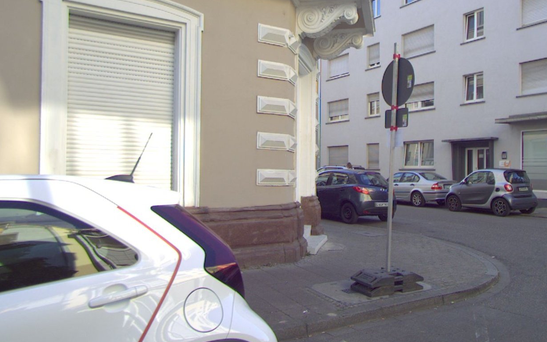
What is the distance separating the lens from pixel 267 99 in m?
6.80

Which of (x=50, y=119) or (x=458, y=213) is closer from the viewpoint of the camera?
(x=50, y=119)

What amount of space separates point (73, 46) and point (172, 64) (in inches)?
50.0

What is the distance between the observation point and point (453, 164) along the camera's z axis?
2017 centimetres

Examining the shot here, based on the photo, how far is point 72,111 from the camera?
5.78m

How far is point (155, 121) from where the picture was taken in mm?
6306

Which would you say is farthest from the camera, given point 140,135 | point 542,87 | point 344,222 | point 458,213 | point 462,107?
point 462,107

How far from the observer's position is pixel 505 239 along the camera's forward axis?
9243 millimetres

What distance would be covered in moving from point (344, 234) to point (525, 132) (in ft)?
40.0

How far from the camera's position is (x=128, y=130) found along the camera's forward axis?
6117mm

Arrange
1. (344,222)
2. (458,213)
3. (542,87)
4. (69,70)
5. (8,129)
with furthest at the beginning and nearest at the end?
(542,87), (458,213), (344,222), (69,70), (8,129)

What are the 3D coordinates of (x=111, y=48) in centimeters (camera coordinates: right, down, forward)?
(-215, -157, 594)

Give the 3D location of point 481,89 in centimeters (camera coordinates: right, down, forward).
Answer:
(917, -345, 1880)

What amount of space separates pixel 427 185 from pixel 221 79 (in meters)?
12.9

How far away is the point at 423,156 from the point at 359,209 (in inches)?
457

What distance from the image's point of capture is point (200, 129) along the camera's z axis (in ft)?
20.8

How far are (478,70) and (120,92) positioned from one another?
17538mm

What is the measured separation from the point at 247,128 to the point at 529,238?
263 inches

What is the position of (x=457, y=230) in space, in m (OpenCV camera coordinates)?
(4.48, 1.38, 10.51)

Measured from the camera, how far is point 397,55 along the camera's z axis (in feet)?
17.7

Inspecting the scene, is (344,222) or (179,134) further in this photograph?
(344,222)

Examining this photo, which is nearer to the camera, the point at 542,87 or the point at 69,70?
the point at 69,70

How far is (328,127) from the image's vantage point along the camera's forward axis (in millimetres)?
28251
